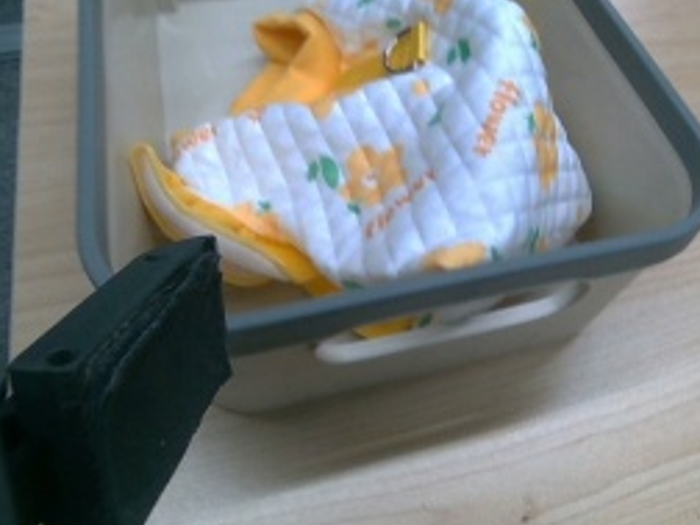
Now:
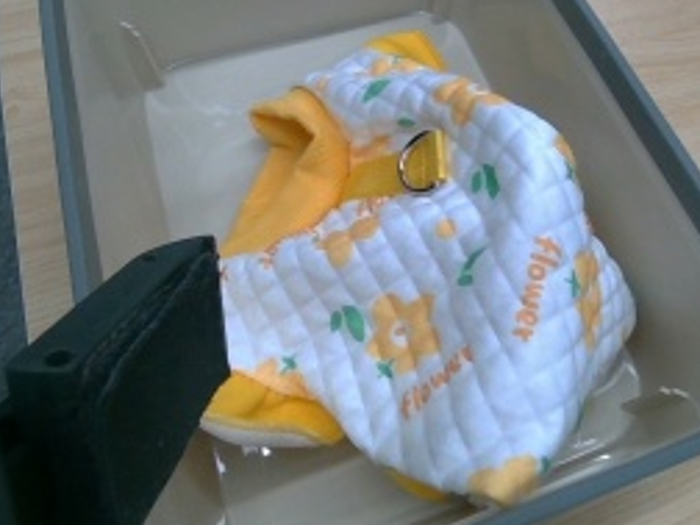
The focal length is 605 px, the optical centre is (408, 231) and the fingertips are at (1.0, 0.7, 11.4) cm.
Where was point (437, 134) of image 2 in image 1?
[420, 27]
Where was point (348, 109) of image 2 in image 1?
[343, 16]
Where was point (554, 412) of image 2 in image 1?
[506, 215]
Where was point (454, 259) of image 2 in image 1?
[426, 112]
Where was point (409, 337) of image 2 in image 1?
[379, 179]
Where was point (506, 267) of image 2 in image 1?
[471, 102]
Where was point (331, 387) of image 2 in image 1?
[302, 222]
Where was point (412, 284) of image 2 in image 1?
[386, 137]
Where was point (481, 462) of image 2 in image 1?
[435, 248]
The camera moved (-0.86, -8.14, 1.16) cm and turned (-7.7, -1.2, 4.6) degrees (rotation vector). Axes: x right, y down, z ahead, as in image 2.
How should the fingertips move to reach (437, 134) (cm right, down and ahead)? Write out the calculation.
Same point in image 1: (420, 27)
Lens distortion: small
Corrected for the turn = (420, 27) rotated by (7.7, 1.2, -4.6) degrees = (413, -69)
Parallax in y = -69 - 134 = -203 px
Pixels from centre = -69 - 231 = -300 px
Depth = (focal length · move down - pixels from centre · move ahead) / parallax = (605 · (-8.14) - (-300) · 1.16) / (-203) = (-4924.7 - (-348)) / (-203) = -4576.7 / (-203) = 22.5 cm
Right of the camera = (x - centre x) · depth / focal length = (437 - 408) · 22.5 / 605 = 1.1 cm
Down from the camera = (y - centre y) · depth / focal length = (134 - 231) · 22.5 / 605 = -3.6 cm
From the fingertips = (right, down, depth) - fingertips = (1.1, -3.6, 22.5) - (1.0, 0.7, 11.4) = (0.1, -4.3, 11.1) cm
Between the fingers? no
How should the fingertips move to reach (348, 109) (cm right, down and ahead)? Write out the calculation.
Same point in image 1: (343, 16)
Lens distortion: small
Corrected for the turn = (343, 16) rotated by (7.7, 1.2, -4.6) degrees = (331, -74)
Parallax in y = -74 - 109 = -183 px
Pixels from centre = -74 - 231 = -305 px
Depth = (focal length · move down - pixels from centre · move ahead) / parallax = (605 · (-8.14) - (-305) · 1.16) / (-183) = (-4924.7 - (-353.8)) / (-183) = -4570.9 / (-183) = 25.0 cm
Right of the camera = (x - centre x) · depth / focal length = (348 - 408) · 25.0 / 605 = -2.5 cm
Down from the camera = (y - centre y) · depth / focal length = (109 - 231) · 25.0 / 605 = -5.0 cm
From the fingertips = (right, down, depth) - fingertips = (-2.5, -5.0, 25.0) - (1.0, 0.7, 11.4) = (-3.5, -5.7, 13.6) cm
Between the fingers? no
